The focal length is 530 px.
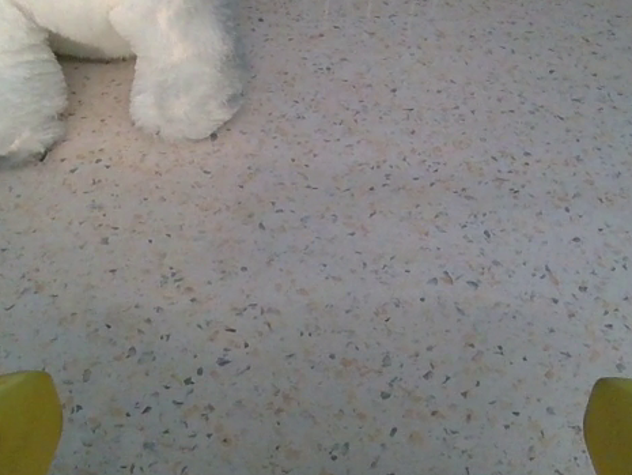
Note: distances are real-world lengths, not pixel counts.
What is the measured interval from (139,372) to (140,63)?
0.423 ft

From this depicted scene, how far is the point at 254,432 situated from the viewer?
0.161 meters

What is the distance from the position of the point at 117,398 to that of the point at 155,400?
0.47 inches

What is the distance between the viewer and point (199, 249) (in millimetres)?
202

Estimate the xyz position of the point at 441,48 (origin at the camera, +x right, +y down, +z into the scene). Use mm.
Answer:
(71, -107, 296)

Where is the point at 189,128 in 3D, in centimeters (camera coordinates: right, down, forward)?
(-5.6, -4.8, 23.2)

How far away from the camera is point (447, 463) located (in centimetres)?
15.8

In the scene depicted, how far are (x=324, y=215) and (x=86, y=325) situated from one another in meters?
0.097

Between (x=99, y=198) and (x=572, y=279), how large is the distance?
0.189 metres

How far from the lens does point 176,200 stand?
0.711ft

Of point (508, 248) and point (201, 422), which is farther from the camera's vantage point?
point (508, 248)

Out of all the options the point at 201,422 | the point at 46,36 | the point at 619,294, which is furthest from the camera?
the point at 46,36

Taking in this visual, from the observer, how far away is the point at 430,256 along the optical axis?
0.205 metres

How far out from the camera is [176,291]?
190mm

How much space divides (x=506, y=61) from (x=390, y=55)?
0.064 meters

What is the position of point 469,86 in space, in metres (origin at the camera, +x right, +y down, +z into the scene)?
(0.080, -0.079, 0.274)

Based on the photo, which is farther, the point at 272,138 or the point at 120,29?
the point at 272,138

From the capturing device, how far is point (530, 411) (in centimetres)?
16.9

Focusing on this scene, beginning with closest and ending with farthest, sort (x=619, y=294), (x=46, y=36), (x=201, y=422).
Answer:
1. (x=201, y=422)
2. (x=619, y=294)
3. (x=46, y=36)

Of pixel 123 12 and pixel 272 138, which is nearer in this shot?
pixel 123 12

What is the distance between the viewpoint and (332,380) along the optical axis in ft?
0.566

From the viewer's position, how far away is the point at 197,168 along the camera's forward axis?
0.229 m

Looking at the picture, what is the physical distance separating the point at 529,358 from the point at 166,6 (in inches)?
7.30
